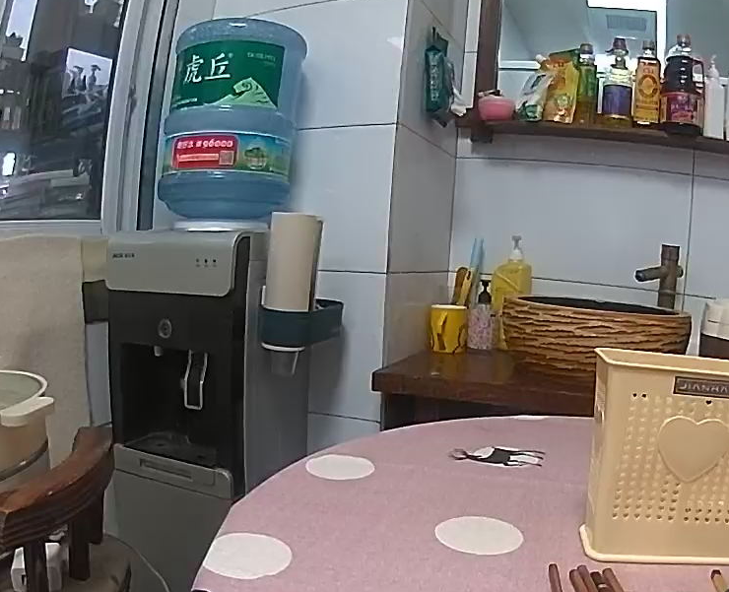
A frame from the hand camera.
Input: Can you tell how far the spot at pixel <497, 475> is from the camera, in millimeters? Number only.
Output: 595
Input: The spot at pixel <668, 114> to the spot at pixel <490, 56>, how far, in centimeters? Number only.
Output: 48.5
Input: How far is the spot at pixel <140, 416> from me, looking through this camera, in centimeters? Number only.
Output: 113.4
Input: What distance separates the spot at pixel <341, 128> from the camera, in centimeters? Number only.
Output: 122.6
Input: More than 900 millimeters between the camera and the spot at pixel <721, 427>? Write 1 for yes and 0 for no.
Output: 0
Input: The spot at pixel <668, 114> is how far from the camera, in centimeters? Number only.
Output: 122.6
